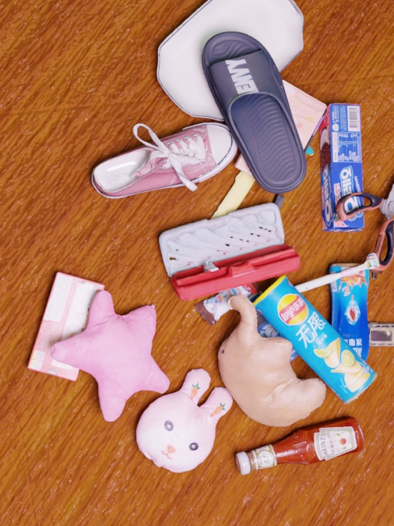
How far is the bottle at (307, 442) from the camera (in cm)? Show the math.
Edge pixels: (236, 464), (361, 431)
True size across the line of sight ≈ 20.6 cm
Apparent size = √((361 - 236)² + (464 - 431)²) = 129 px
Focal length ≈ 710 px
Depth = focal length · true size / apparent size = 710 · 20.6 / 129 = 113.4 cm
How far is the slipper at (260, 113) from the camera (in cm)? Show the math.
Edge pixels: (221, 33), (295, 188)
True size across the line of sight ≈ 26.2 cm
Apparent size = √((295 - 221)² + (188 - 33)²) = 172 px
Depth = focal length · true size / apparent size = 710 · 26.2 / 172 = 108.2 cm
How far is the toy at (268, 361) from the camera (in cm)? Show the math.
Edge pixels: (230, 299), (320, 406)
True size across the line of sight ≈ 21.5 cm
Apparent size = √((320 - 230)² + (406 - 299)²) = 140 px
Depth = focal length · true size / apparent size = 710 · 21.5 / 140 = 109.0 cm
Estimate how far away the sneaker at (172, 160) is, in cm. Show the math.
Edge pixels: (94, 167), (236, 153)
True size across the line of sight ≈ 21.9 cm
Apparent size = √((236 - 94)² + (167 - 153)²) = 143 px
Depth = focal length · true size / apparent size = 710 · 21.9 / 143 = 108.7 cm
